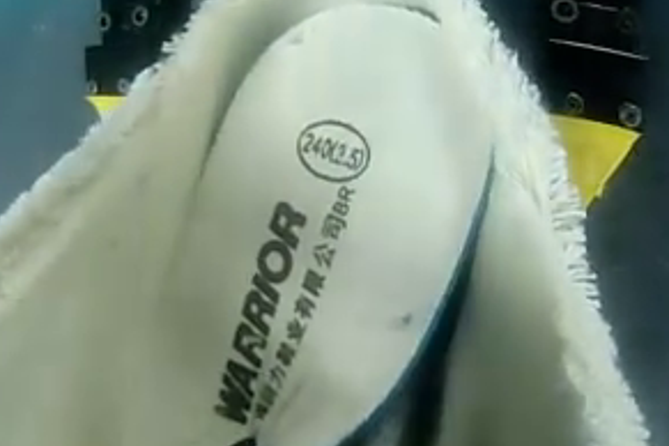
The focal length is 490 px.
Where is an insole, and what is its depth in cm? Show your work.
Position in the image: (339, 198)
Endpoints: (189, 213), (445, 303)
Span in pixels = √((445 − 189)² + (303 − 213)²) = 271 px
Physical span ≈ 5.5 cm
Depth = focal length × physical span / span in pixels = 490 × 5.5 / 271 = 9.9 cm
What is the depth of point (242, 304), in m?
0.100
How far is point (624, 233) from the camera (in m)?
0.094
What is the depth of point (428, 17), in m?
0.090
